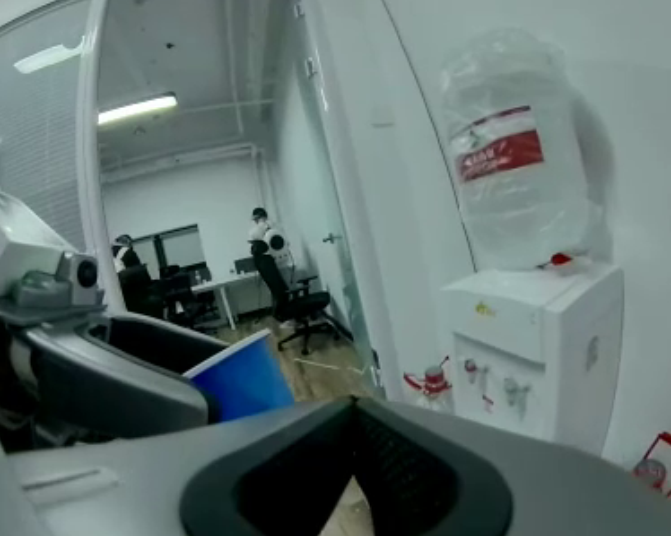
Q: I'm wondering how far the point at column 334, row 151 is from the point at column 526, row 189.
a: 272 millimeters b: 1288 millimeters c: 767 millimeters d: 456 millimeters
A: c: 767 millimeters
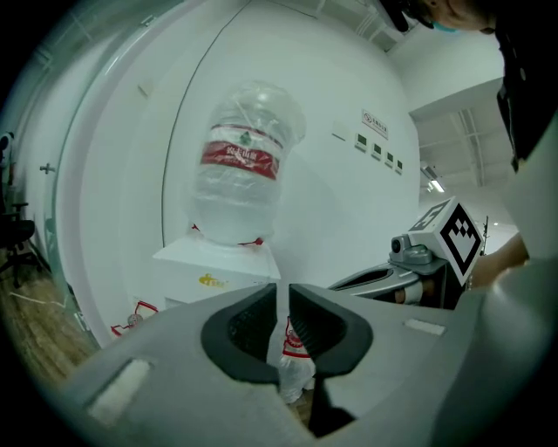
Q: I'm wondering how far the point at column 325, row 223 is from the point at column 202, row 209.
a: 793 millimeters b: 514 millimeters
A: b: 514 millimeters
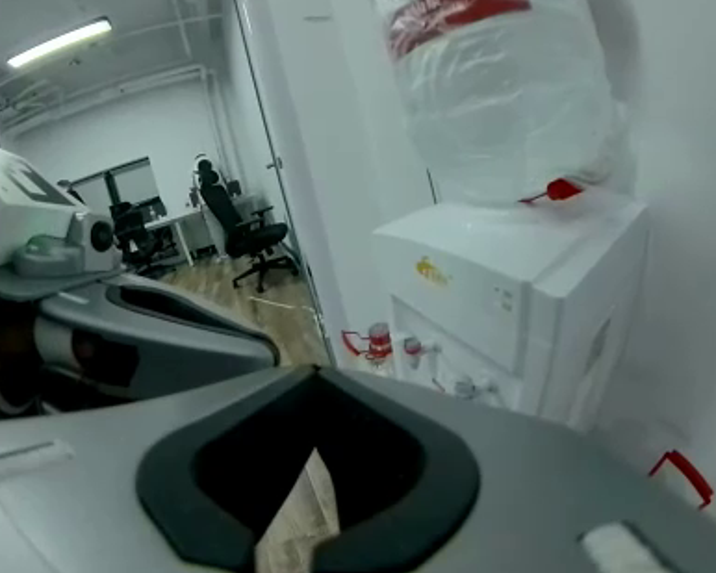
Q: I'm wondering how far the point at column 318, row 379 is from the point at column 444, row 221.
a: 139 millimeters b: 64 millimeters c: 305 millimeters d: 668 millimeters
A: c: 305 millimeters
